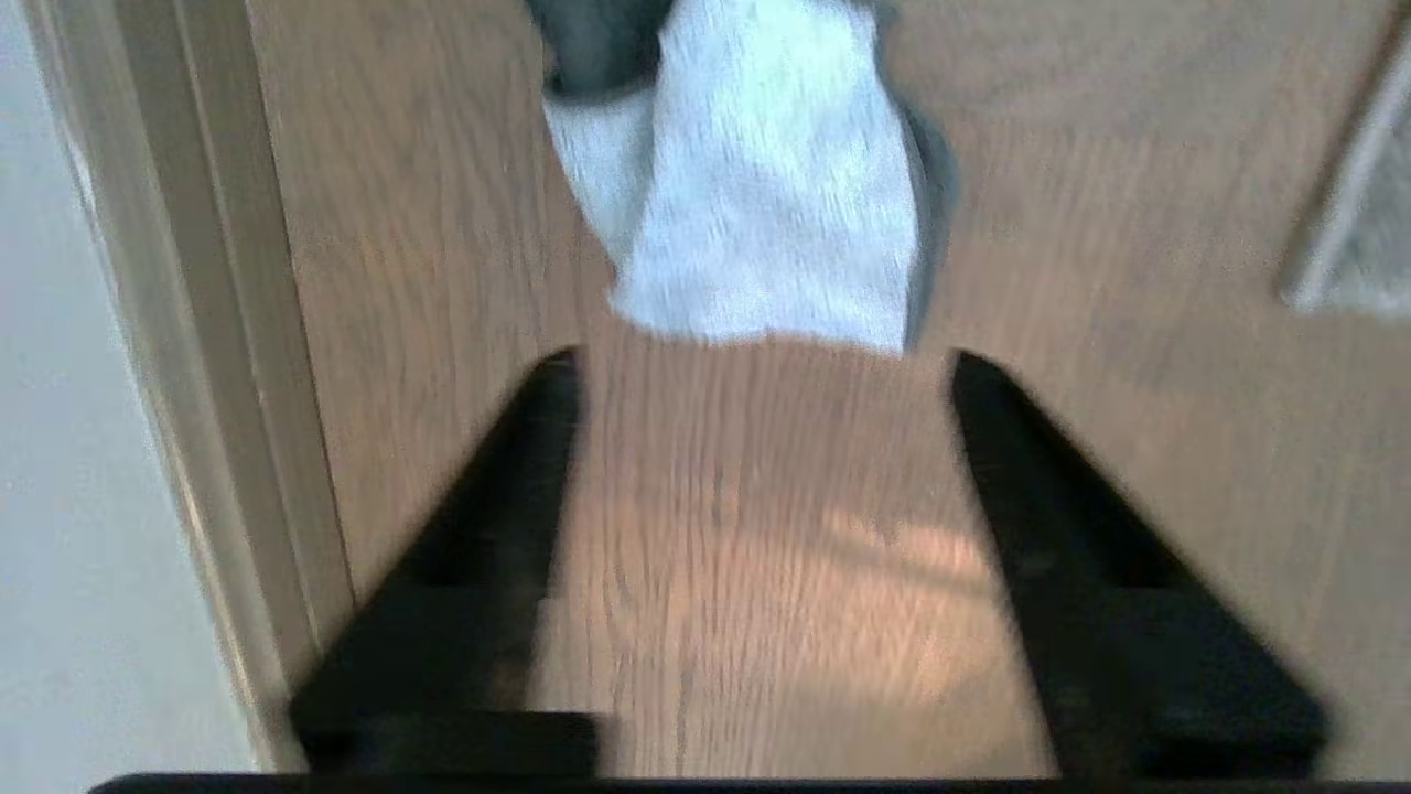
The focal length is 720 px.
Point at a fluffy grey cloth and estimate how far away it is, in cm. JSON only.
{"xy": [742, 161], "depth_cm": 21.7}
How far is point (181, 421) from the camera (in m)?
0.273
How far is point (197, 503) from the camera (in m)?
0.287
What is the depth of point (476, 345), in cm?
31.1
